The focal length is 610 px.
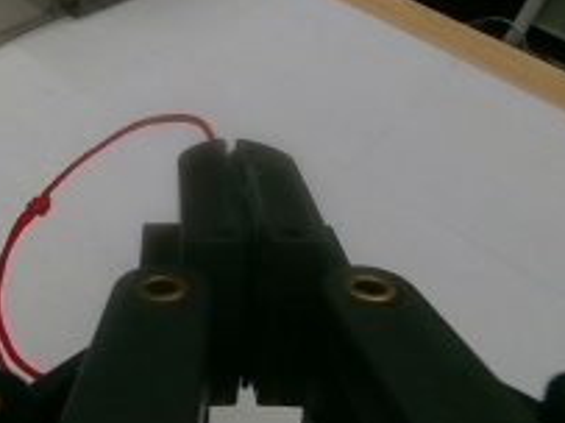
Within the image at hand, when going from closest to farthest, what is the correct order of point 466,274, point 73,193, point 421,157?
point 73,193 < point 466,274 < point 421,157

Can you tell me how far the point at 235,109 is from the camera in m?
0.30

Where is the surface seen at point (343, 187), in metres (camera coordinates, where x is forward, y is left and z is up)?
(0.277, -0.026, 0.011)

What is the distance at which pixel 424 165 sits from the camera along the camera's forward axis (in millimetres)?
305

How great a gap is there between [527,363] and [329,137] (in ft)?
0.42

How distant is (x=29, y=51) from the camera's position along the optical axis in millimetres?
288

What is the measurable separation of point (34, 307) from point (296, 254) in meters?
0.14

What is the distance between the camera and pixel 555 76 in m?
0.45

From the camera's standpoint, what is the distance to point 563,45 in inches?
59.85

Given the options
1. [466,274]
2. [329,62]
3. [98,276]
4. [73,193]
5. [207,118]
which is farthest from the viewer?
[329,62]

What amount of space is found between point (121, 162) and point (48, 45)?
3.70 inches

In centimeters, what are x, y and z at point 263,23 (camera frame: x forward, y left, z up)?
(36.4, 1.2, 11.4)

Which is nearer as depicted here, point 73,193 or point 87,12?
point 73,193

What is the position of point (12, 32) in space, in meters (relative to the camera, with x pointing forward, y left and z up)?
(0.287, 0.138, 0.092)

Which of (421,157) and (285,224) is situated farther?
(421,157)

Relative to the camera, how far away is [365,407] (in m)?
0.06

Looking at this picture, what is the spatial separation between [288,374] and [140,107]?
0.22 meters

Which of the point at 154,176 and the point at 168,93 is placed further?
the point at 168,93

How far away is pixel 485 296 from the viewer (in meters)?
0.26

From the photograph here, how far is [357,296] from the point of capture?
7.4 cm

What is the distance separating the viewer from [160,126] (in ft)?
0.90

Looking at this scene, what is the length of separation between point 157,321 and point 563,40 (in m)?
1.64
